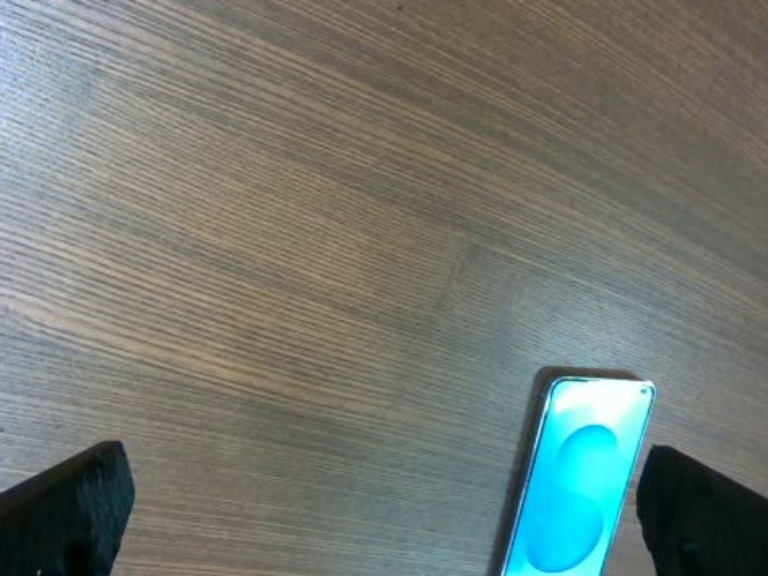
Give me the fingertip distance to the phone at (590, 429). [cm]
22.6 cm
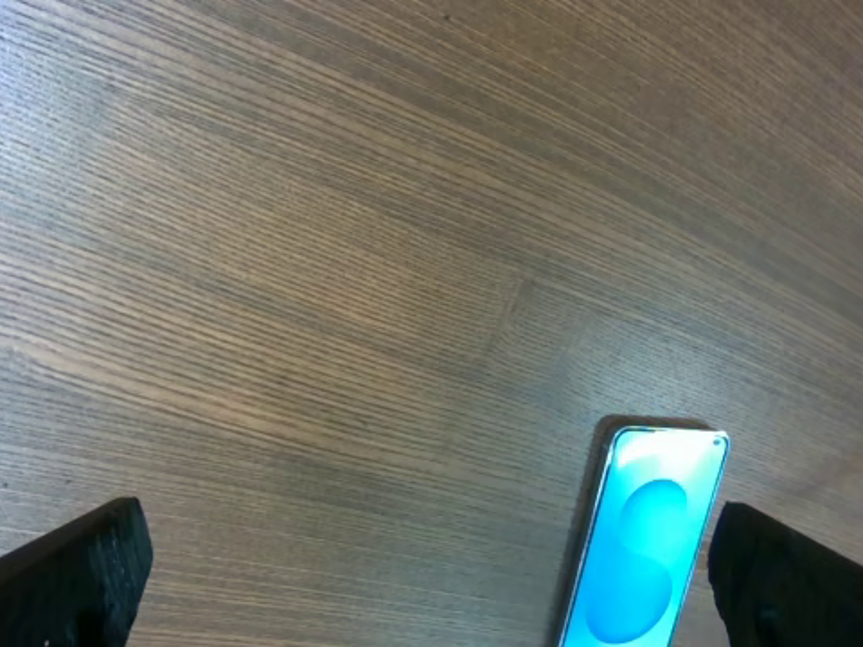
Give me the fingertip distance to the phone at (660, 469). [cm]
22.3 cm
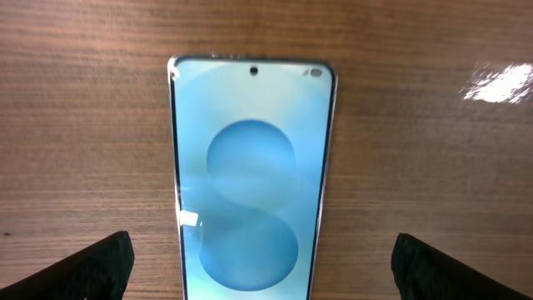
Give me the fingertip distance to the phone at (252, 104). [cm]
6.3 cm
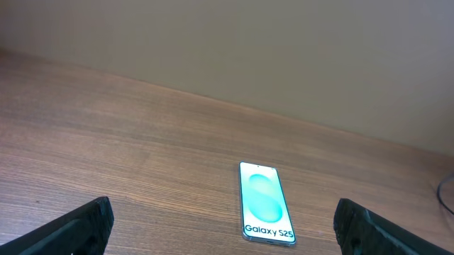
Give me the fingertip distance to the phone at (267, 227). [cm]
23.3 cm
